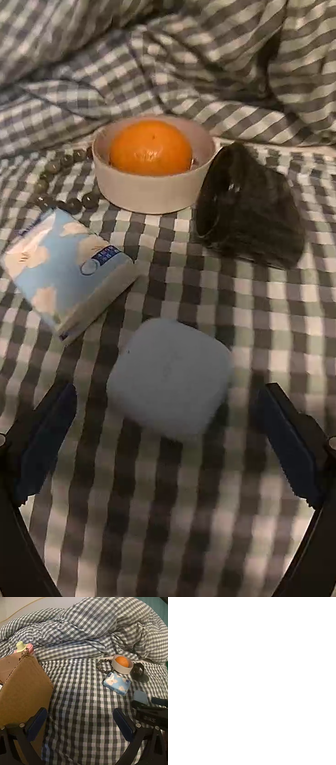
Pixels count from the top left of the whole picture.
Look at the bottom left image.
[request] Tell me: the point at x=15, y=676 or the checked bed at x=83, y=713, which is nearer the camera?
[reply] the point at x=15, y=676
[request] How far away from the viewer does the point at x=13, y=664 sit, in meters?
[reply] 0.126 meters
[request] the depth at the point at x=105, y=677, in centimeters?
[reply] 25.5 centimeters
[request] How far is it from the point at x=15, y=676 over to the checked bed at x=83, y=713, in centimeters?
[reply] 15.9 centimeters
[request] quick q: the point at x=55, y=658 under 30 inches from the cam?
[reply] yep
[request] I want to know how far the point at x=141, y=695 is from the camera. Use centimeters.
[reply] 18.4 centimeters
